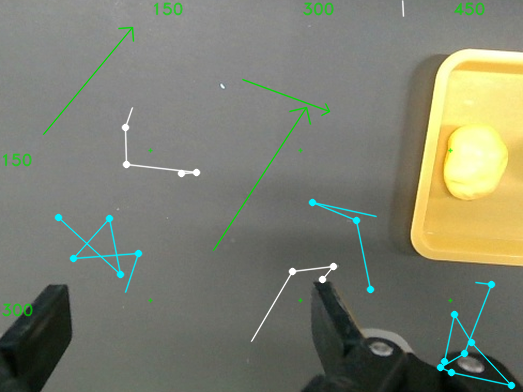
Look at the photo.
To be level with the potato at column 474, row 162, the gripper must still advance 32.0 cm.
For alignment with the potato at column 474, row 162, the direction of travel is right.
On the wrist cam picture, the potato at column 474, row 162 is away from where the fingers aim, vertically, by 2.4 cm up.
